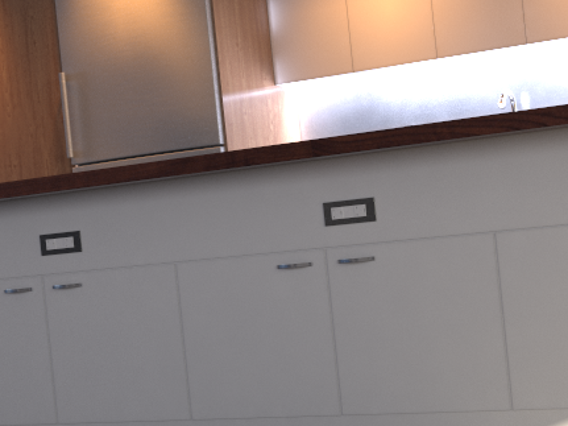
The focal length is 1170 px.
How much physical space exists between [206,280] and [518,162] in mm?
1045

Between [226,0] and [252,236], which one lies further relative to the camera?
[226,0]

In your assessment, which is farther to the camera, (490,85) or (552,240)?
(490,85)

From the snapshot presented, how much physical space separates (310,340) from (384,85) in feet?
10.6

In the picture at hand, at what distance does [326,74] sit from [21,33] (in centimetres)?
171

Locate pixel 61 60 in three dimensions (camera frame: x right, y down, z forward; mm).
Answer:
(-1187, -821, 6458)

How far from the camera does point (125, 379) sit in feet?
12.2

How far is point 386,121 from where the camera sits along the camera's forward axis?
6.41m

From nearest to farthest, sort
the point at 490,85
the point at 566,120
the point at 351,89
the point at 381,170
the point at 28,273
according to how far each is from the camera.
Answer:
the point at 566,120
the point at 381,170
the point at 28,273
the point at 490,85
the point at 351,89

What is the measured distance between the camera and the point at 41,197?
386 centimetres

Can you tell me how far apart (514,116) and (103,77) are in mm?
3713

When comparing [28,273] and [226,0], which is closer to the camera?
[28,273]

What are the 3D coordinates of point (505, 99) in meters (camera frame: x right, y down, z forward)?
(1.11, -0.57, 5.77)

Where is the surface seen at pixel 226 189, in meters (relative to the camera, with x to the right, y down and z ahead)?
(-0.17, -0.07, 3.51)

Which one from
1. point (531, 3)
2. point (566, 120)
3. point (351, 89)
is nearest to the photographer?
point (566, 120)

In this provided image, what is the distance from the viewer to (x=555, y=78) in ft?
19.4

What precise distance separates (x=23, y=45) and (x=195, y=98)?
1.20 m

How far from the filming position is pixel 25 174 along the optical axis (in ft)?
21.8

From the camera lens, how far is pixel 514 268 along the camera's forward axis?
307 centimetres

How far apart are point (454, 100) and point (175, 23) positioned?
1507 mm

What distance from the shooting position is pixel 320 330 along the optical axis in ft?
11.1

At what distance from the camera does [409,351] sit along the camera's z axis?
3231 mm

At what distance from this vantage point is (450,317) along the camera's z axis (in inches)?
125
